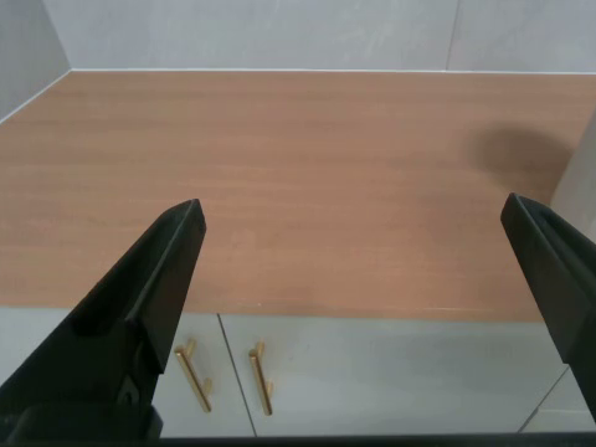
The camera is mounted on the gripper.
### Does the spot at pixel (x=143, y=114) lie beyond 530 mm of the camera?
yes

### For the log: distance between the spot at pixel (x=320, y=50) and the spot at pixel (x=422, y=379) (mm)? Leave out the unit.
638

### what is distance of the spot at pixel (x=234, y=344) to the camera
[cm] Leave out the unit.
43.2

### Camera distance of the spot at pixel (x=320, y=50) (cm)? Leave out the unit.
80.3

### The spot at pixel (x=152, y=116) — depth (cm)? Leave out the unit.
70.4

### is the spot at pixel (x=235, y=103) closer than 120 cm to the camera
yes

